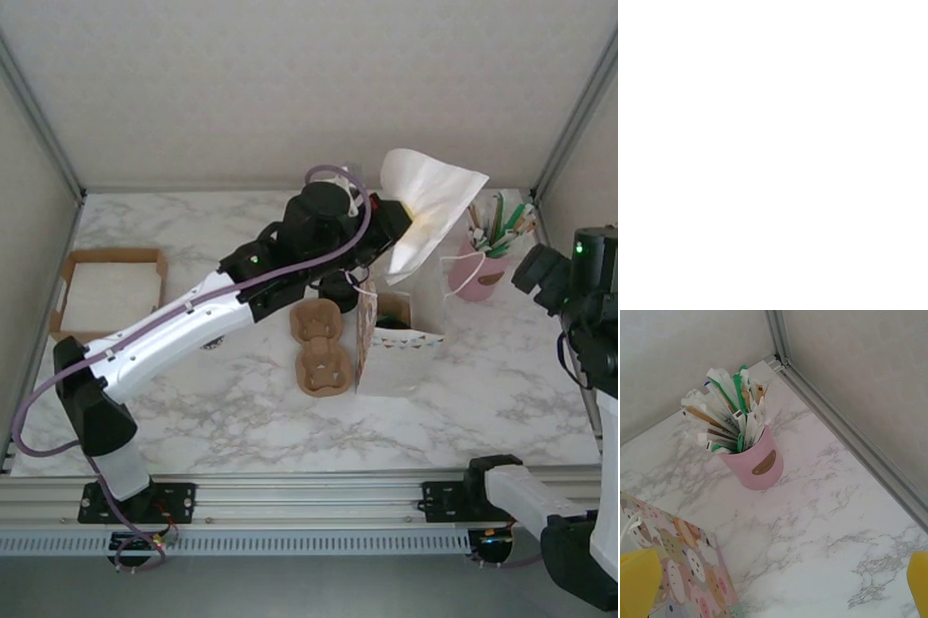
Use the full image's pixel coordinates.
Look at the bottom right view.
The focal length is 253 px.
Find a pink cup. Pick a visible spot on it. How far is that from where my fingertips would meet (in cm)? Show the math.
Where the fingertips would meet: pixel (783, 563), depth ≈ 9.3 cm
Pink cup: pixel (755, 463), depth ≈ 43.6 cm
Forward = object depth - fingertip depth = 43.6 - 9.3 = 34.3 cm
Right of the fingertips ≈ -4.6 cm
Down from the fingertips ≈ -4.0 cm
Total distance = √(forward² + right² + down²) = √(34.3² + (-4.6)² + (-4.0)²) = 34.8 cm
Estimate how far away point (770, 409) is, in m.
0.624
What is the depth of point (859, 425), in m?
0.591
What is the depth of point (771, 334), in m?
0.676
